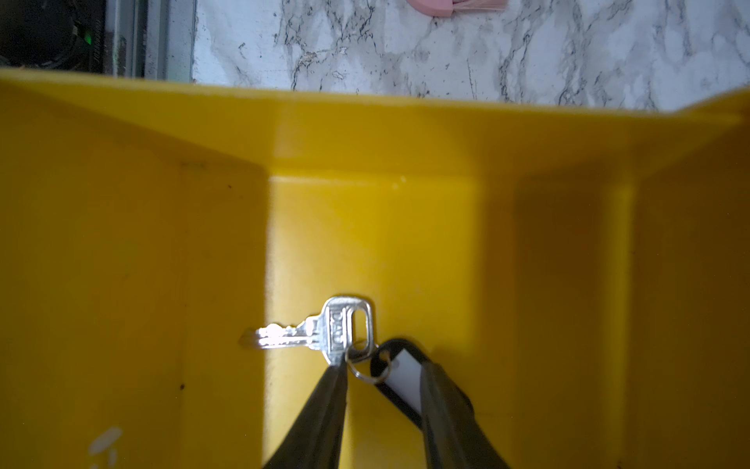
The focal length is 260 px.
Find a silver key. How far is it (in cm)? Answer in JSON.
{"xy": [324, 333], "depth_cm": 10.1}
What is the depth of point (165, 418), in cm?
9.3
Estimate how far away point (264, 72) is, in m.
0.243
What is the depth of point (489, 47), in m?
0.274
